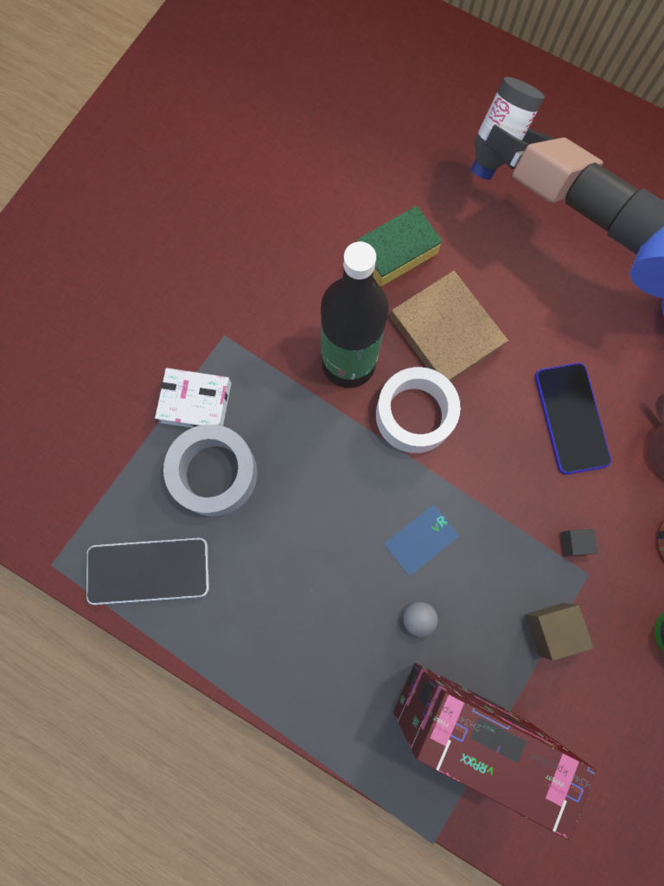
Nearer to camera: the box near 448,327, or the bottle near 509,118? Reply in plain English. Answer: The closer one is the bottle.
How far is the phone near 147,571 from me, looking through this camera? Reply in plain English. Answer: Maybe 820 millimeters.
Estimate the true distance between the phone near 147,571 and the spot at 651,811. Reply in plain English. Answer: Roughly 693 millimeters.
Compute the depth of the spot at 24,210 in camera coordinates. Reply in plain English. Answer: 933 millimeters, roughly.
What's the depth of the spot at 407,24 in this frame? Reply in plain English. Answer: Somewhere near 1006 millimeters.
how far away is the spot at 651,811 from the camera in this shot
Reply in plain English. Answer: The camera is 774 millimeters from the spot at 651,811.
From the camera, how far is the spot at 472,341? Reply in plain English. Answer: 869 millimeters, roughly.
